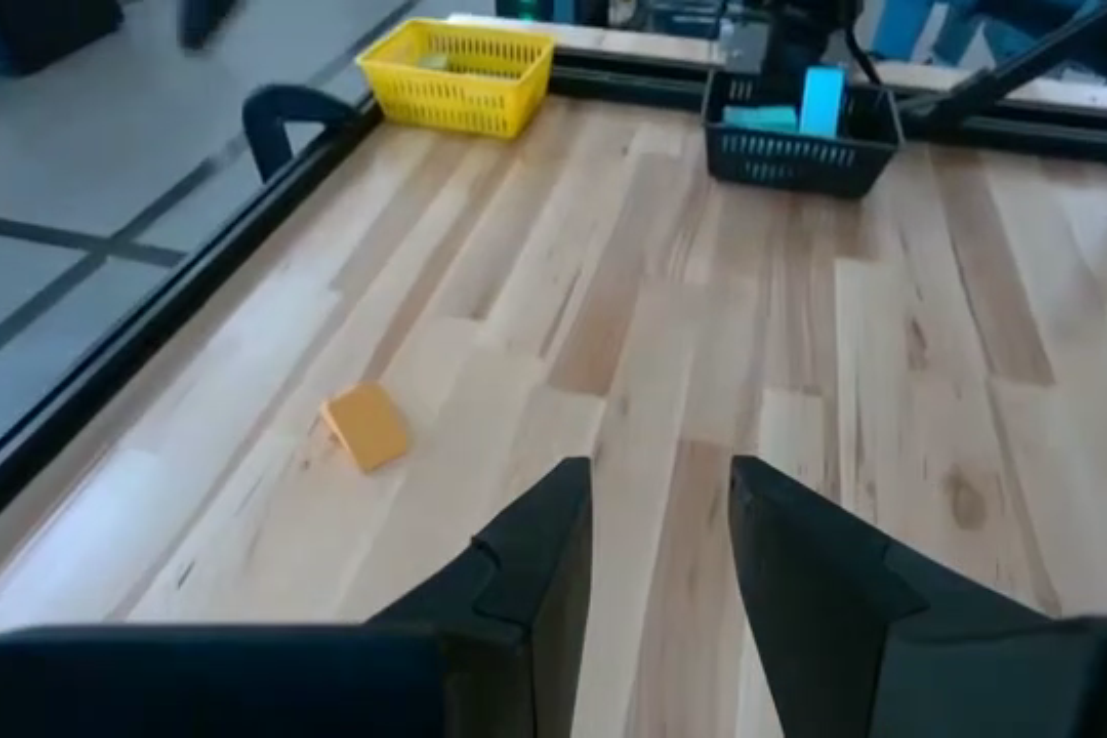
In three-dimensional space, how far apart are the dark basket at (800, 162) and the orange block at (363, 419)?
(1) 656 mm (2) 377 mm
2
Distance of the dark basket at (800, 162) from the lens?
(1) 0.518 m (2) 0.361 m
1
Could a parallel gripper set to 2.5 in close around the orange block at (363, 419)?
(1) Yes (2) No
1
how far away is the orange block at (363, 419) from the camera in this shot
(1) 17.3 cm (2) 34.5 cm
2
